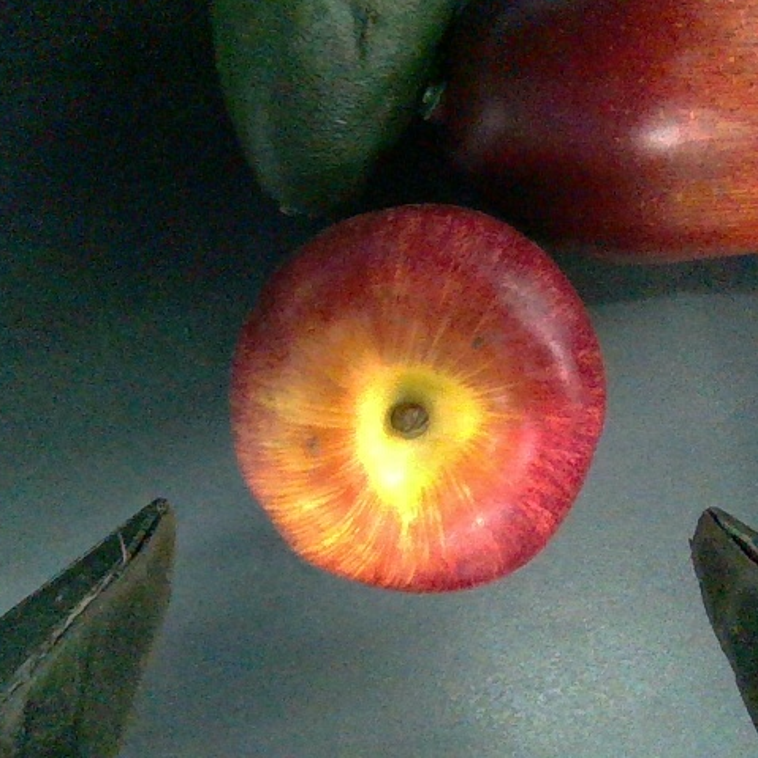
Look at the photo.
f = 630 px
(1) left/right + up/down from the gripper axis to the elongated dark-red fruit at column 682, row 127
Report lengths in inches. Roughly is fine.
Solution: 2 in right; 2 in up
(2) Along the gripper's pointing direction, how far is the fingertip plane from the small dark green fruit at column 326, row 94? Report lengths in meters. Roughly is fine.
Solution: 0.06 m
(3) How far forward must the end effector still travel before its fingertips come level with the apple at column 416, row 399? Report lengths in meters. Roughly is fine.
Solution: 0.02 m
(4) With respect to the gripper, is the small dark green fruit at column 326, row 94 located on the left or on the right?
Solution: left
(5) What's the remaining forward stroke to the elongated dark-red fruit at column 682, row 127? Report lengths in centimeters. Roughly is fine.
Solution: 5 cm
